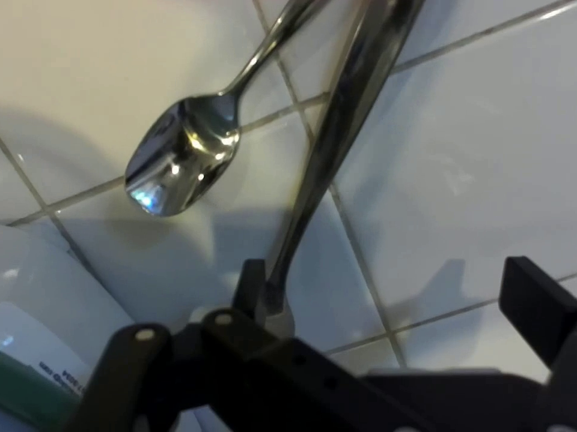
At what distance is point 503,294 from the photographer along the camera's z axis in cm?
15.7

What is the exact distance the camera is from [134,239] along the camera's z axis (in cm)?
19.2

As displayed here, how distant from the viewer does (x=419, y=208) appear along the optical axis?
181 mm

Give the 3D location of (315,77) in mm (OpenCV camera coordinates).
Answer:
(10, -51, 161)

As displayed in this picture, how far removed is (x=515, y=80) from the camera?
15.8cm

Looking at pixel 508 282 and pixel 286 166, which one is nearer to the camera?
pixel 508 282

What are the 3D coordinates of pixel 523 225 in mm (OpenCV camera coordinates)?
(99, 4, 182)

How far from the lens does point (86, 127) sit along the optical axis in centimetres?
17.2

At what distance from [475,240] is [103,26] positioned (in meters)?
0.166

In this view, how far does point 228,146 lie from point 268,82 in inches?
1.10

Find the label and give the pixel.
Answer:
(30, 342)

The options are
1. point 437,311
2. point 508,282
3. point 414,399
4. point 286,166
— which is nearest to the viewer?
point 414,399

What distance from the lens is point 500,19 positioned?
15.1 cm

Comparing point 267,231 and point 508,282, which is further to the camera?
point 267,231

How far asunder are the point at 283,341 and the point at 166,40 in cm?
11.6

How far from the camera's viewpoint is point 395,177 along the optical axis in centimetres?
17.5

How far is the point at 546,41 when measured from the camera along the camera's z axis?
0.153 meters

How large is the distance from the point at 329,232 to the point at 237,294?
0.219 ft
